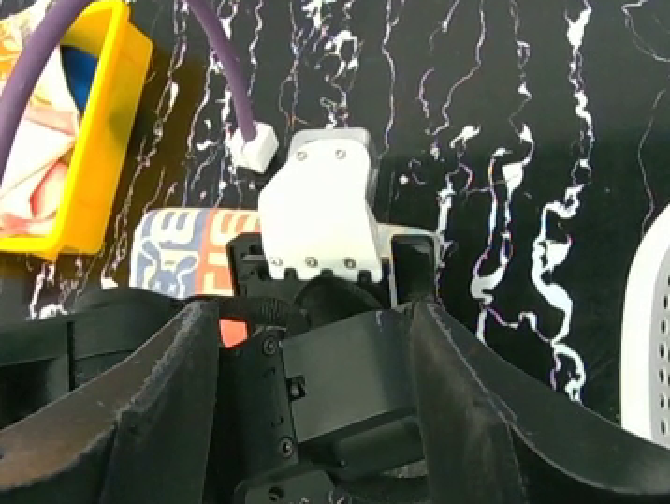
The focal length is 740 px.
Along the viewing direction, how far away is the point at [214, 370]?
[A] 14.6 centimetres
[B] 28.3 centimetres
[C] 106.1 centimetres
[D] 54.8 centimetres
[A]

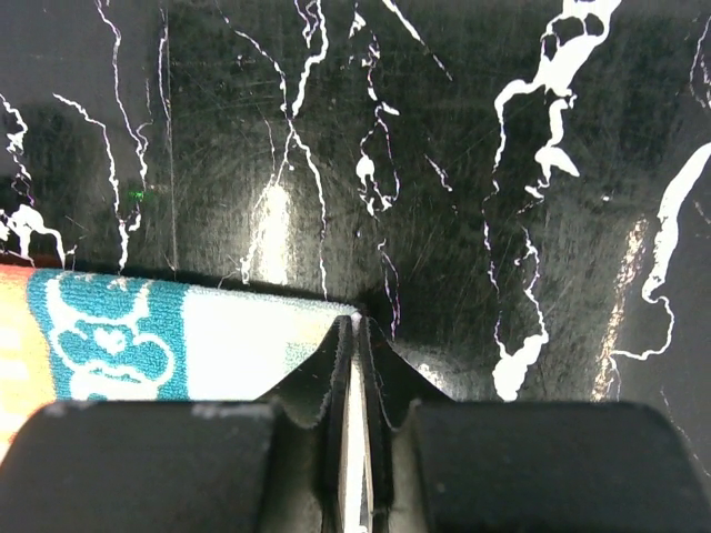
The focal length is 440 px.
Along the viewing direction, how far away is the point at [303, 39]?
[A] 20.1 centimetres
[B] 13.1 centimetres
[B]

